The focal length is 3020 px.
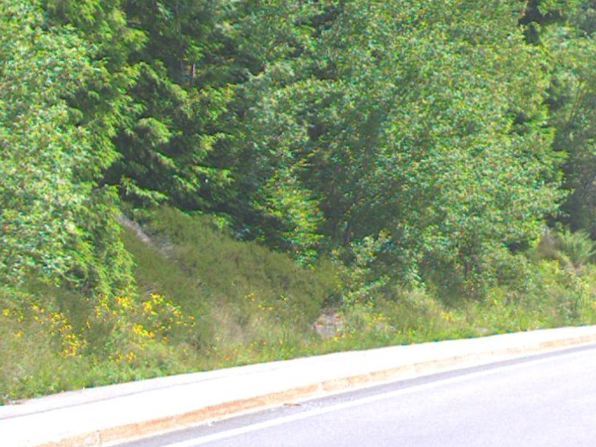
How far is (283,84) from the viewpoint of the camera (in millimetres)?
44280

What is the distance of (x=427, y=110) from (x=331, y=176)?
3364 mm

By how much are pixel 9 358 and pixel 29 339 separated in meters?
0.44

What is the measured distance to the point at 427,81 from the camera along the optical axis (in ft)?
152

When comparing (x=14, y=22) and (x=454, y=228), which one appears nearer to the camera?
(x=14, y=22)

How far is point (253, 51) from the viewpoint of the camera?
48.5 meters

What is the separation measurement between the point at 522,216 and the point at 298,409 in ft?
80.1

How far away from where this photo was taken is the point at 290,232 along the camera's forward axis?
44.2 metres

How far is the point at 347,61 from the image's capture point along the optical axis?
1779 inches

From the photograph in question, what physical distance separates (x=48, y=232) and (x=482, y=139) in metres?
20.3

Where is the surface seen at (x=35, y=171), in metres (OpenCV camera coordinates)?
(-2.38, -0.47, 27.61)

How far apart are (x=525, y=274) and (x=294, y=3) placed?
10004 mm

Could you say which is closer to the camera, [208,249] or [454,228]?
[208,249]

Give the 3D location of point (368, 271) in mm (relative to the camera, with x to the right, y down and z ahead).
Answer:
(1051, 716, 45137)

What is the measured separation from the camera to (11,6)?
2763 centimetres

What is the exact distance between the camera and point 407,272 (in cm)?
4726

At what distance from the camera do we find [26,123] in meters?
26.3

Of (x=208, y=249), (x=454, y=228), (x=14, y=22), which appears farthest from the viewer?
(x=454, y=228)

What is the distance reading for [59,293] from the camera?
104 ft

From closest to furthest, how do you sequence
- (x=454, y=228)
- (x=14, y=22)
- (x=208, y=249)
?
(x=14, y=22), (x=208, y=249), (x=454, y=228)

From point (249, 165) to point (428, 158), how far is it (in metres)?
4.52

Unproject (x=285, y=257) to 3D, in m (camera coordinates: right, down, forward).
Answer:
(-0.18, 0.47, 42.53)
